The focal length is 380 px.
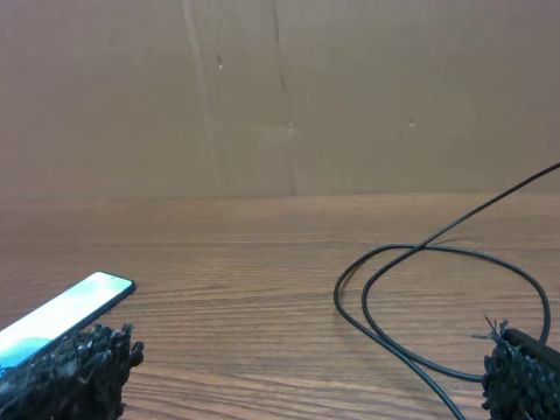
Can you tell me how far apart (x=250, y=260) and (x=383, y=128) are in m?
0.289

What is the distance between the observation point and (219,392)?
0.308 metres

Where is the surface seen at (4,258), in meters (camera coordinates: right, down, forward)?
(-0.401, 0.071, 0.586)

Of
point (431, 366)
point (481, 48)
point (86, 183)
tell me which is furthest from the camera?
point (86, 183)

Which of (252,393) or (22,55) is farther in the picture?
(22,55)

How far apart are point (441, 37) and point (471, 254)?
30.1 cm

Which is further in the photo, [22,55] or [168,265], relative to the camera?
[22,55]

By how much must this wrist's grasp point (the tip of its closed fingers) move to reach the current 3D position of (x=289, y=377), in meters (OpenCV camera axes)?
(0.000, 0.102, 0.214)

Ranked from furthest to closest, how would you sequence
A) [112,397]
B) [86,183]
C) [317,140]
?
[86,183] → [317,140] → [112,397]

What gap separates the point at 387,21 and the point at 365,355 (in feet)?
1.440

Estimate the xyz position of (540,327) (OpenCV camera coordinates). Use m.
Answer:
(0.227, 0.102, 0.308)

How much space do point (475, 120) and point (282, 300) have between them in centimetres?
39.0

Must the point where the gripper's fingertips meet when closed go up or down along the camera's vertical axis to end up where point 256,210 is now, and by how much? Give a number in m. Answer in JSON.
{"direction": "up", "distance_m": 0.034}

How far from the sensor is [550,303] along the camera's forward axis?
33.5cm

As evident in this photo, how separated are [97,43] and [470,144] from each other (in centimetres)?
61.0

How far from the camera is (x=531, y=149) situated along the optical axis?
1.746 ft

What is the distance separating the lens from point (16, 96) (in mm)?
707

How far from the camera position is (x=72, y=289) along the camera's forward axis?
1.534 ft

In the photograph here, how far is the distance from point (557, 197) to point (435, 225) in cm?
20.8

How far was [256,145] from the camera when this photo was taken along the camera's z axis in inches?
25.07

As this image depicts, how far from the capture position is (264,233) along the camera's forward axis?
53.9 centimetres

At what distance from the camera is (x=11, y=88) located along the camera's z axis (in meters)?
0.703

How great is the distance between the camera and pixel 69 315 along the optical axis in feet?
1.389

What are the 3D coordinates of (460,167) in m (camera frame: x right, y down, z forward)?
(0.283, -0.067, 0.569)

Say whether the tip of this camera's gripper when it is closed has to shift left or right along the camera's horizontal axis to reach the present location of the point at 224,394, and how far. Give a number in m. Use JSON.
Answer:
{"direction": "left", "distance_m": 0.052}

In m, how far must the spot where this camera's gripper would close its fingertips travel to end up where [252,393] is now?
0.236

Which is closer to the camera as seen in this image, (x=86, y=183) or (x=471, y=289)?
(x=471, y=289)
